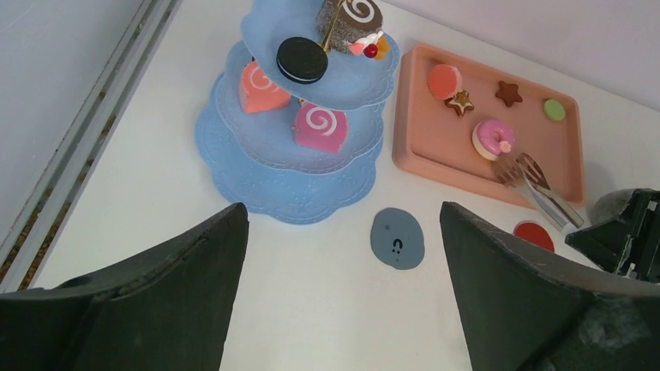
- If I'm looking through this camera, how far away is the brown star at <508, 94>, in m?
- About 0.661 meters.
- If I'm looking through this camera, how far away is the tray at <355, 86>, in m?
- About 0.347 meters.
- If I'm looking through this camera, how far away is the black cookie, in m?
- About 0.329 meters.
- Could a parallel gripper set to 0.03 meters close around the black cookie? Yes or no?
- no
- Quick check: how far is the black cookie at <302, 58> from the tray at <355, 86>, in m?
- I'd say 0.055 meters.
